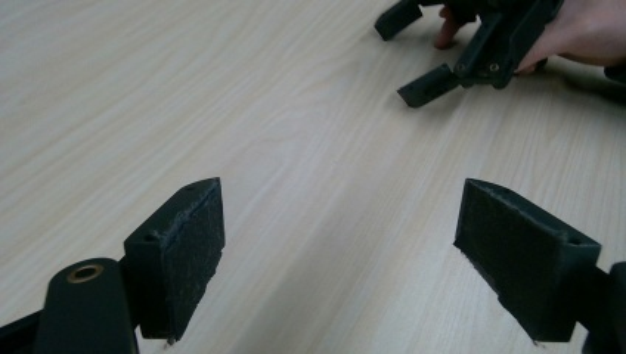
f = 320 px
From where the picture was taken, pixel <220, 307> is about 18 cm away.
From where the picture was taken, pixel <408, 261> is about 20 cm away.
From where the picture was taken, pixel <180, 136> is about 23 cm away.
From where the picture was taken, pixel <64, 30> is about 28 cm away.
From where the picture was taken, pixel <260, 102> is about 26 cm away.
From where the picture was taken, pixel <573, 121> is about 27 cm away.
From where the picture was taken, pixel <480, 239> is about 9 cm away.
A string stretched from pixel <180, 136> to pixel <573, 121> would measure 32 cm.
